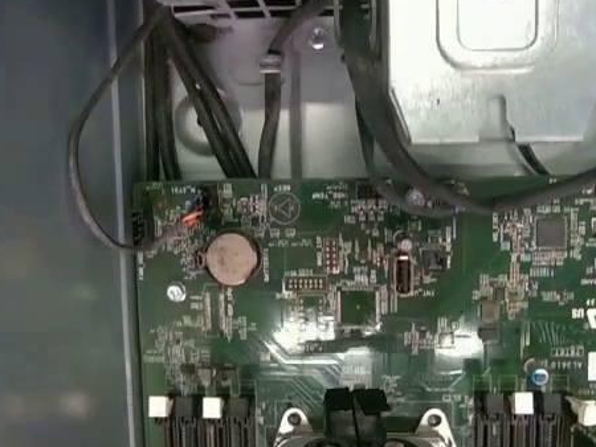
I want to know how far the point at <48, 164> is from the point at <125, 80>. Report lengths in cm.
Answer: 6.4 centimetres.
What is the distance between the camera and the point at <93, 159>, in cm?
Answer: 18.4 centimetres.
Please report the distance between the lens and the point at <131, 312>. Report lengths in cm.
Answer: 21.3 centimetres.
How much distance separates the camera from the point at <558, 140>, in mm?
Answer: 116 millimetres.
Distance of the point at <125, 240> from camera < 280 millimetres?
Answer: Yes.
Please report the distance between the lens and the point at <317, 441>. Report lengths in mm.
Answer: 119 millimetres.
